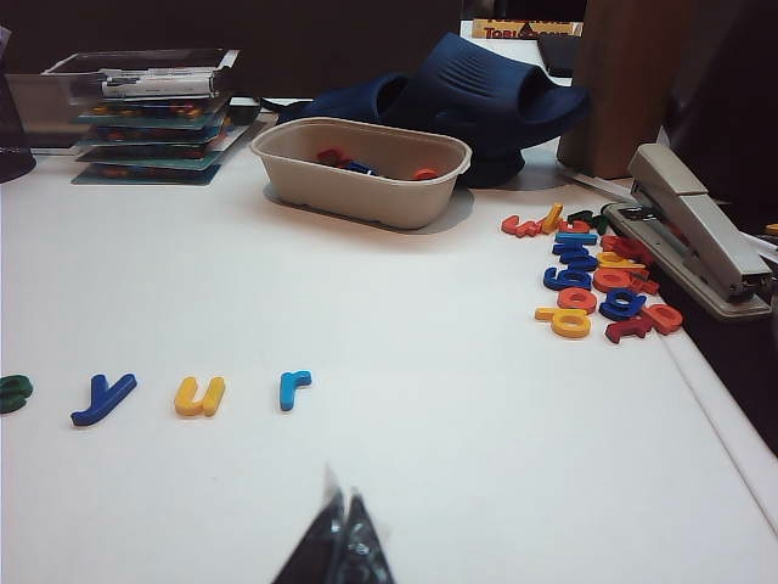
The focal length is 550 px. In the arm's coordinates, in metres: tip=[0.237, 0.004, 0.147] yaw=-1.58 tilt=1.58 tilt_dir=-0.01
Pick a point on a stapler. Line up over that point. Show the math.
Stapler: pixel (695, 243)
Going straight down, the gripper lands: below the image
Error right in the image ≈ 0.208 m
Error up in the image ≈ 0.283 m
Image right, in the arm's axes = (cos(yaw), sin(yaw)) = (cos(-1.58), sin(-1.58)) = (-0.009, -1.000)
Image up, in the arm's axes = (-sin(yaw), cos(yaw)) = (1.000, -0.009)
Move = error right * image right + error up * image up = 0.208 * (-0.009, -1.000) + 0.283 * (1.000, -0.009) = (0.281, -0.211) m
Target = tip + move = (0.237, 0.004) + (0.281, -0.211) = (0.518, -0.207) m
Length of the move = sqrt(0.281^2 + (-0.211)^2) = 0.351 m
Lined up to begin with (within 0.02 m)? 0.351 >= 0.02, so no
